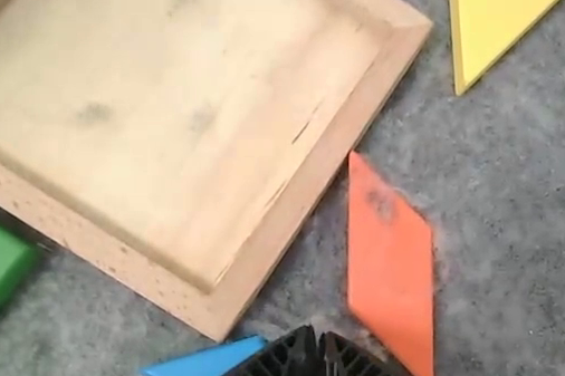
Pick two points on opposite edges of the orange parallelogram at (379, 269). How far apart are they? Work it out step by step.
Real size ≈ 2.5 cm
Opposite edges: (348, 270), (432, 269)
Apparent size = √((432 - 348)² + (270 - 269)²) = 84 px
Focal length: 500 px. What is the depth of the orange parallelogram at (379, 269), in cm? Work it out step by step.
Depth = focal length × real size / apparent size = 500 × 2.5 / 84 = 14.9 cm
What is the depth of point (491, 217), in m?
0.167
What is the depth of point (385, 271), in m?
0.148
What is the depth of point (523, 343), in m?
0.162
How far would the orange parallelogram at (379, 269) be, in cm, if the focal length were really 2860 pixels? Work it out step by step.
Depth = focal length × real size / apparent size = 2860 × 2.5 / 84 = 85.1 cm
